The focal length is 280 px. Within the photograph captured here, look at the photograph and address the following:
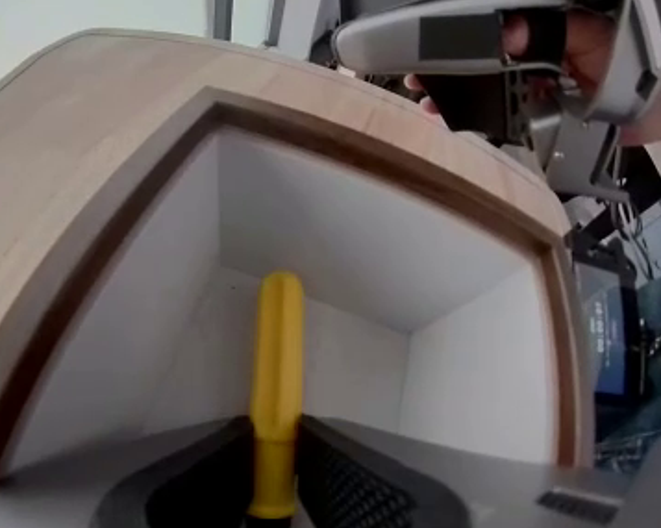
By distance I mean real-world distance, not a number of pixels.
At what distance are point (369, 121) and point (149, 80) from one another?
233 mm

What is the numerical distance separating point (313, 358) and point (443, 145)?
0.921 ft

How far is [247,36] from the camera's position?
1611 mm

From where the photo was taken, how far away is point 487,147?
34.9 cm

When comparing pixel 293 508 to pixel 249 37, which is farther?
pixel 249 37

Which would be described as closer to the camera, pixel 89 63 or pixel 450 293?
pixel 450 293

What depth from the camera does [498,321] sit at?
0.098m

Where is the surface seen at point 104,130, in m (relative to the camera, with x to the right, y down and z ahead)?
(-0.180, -0.116, 0.172)

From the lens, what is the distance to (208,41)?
30.3 cm

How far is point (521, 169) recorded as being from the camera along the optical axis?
35.2 centimetres

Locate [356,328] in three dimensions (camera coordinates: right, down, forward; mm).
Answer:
(14, 34, 146)

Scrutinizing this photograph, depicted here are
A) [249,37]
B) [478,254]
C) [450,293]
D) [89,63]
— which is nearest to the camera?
[478,254]

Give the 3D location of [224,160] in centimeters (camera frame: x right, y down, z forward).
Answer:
(-3.4, -3.5, 8.5)

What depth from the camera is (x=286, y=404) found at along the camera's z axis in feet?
0.317

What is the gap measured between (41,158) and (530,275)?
1.008 feet

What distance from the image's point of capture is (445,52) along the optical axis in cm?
10.7

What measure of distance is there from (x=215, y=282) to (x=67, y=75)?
342 mm

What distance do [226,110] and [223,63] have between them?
0.957 feet

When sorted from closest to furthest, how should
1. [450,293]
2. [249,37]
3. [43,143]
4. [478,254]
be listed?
[478,254] < [450,293] < [43,143] < [249,37]

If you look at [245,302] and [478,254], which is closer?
[478,254]

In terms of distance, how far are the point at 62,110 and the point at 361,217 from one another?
30.0cm

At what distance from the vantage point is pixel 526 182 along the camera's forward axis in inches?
13.25

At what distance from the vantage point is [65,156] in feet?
0.487
